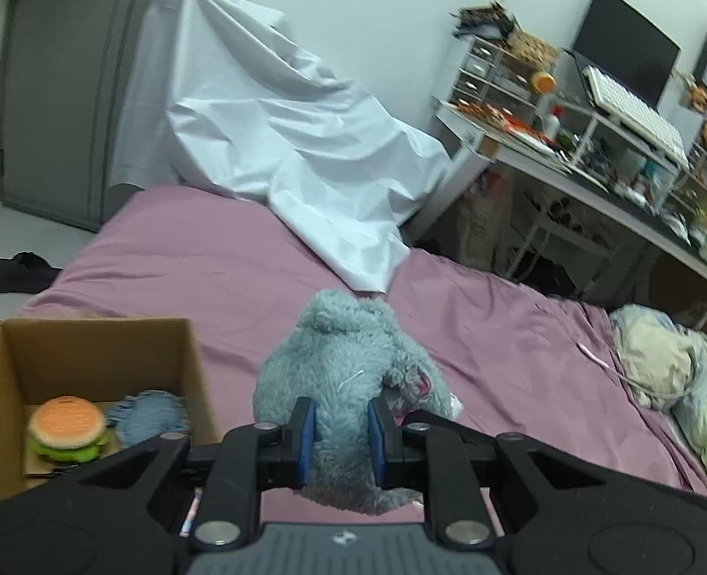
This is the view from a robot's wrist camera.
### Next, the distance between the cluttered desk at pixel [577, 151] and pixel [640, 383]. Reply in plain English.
Going straight from the cluttered desk at pixel [577, 151] to pixel [640, 383] covers 54.9 cm.

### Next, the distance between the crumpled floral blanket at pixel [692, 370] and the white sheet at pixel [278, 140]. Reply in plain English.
Going straight from the crumpled floral blanket at pixel [692, 370] to the white sheet at pixel [278, 140] covers 86.5 cm.

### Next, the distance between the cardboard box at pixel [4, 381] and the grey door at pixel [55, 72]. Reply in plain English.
Going straight from the cardboard box at pixel [4, 381] to the grey door at pixel [55, 72] covers 122.5 cm.

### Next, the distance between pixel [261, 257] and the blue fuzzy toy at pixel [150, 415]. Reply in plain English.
Going straight from pixel [261, 257] to the blue fuzzy toy at pixel [150, 415] covers 29.9 cm.

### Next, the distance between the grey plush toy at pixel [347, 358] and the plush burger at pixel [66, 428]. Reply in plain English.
Going straight from the grey plush toy at pixel [347, 358] to the plush burger at pixel [66, 428] covers 23.4 cm.

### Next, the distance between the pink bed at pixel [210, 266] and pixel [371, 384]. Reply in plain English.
Going straight from the pink bed at pixel [210, 266] to pixel [371, 384] covers 40.8 cm.

